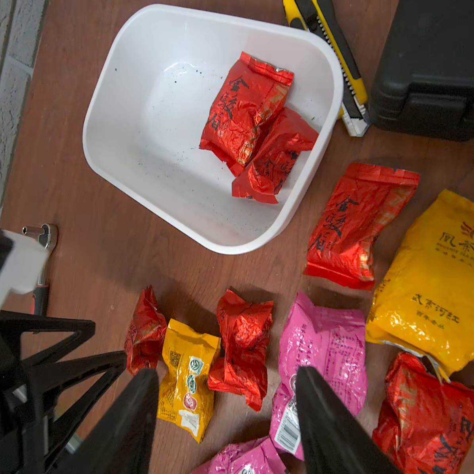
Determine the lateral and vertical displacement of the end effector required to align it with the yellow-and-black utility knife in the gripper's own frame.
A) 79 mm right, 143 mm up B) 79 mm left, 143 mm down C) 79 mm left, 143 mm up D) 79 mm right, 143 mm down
A
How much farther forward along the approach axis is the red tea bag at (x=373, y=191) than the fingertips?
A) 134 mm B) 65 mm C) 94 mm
A
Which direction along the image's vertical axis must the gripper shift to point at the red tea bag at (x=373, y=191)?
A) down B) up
B
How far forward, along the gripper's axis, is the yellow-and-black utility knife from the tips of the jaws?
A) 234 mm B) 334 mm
A
